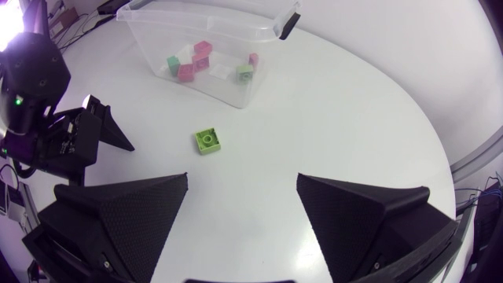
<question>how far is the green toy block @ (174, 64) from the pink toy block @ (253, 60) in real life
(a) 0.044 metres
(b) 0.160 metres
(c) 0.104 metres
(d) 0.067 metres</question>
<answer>(b)</answer>
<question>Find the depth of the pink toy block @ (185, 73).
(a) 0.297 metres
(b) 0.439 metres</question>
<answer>(a)</answer>
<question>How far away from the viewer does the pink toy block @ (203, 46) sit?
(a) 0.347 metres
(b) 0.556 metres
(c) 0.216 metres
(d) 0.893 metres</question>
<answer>(c)</answer>
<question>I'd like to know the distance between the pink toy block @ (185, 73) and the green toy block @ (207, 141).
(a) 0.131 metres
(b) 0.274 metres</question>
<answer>(a)</answer>
